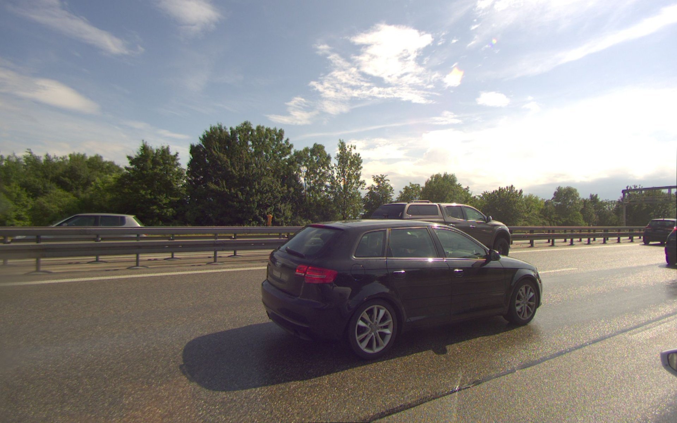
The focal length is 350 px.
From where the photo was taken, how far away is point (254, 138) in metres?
37.2

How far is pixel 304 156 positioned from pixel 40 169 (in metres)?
34.7

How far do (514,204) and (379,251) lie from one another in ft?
190

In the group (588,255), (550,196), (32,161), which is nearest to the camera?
(588,255)

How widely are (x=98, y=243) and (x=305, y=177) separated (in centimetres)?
3872

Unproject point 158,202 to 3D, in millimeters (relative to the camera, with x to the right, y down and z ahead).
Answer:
(-16370, -984, 31075)

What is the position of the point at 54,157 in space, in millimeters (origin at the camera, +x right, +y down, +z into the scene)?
(-43865, -8403, 53175)

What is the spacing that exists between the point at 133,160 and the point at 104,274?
2754 centimetres

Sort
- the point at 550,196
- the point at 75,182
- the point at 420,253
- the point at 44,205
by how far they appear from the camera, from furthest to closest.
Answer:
the point at 550,196
the point at 75,182
the point at 44,205
the point at 420,253

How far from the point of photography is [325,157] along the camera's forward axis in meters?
41.3

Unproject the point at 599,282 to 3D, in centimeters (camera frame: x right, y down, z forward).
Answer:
(585, 149, 785)

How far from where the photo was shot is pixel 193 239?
11830 mm

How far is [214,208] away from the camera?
3330cm

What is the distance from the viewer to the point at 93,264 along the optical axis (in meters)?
9.29

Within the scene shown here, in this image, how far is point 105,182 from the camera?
3200 cm

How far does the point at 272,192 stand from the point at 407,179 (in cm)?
3390

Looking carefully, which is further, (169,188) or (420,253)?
(169,188)

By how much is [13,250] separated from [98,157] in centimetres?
6446

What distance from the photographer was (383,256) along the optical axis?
4.11 m

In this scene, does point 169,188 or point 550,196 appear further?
point 550,196

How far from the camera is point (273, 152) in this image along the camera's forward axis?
44.1 meters

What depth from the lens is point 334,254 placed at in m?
3.75

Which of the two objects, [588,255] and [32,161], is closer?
[588,255]
